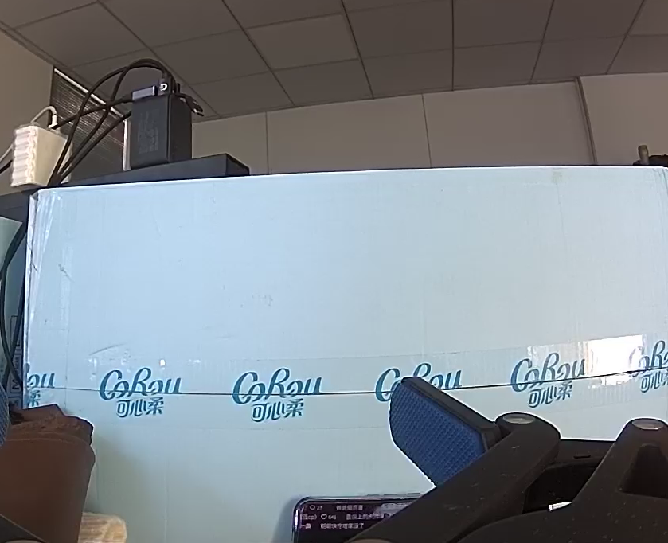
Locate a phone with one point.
(344, 517)
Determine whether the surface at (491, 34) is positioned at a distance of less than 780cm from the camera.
yep
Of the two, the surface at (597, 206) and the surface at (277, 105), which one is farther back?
the surface at (277, 105)
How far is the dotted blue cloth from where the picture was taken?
I can't see the dotted blue cloth here.
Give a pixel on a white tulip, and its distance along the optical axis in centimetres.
I'd need a view that shows the white tulip, and this one doesn't.
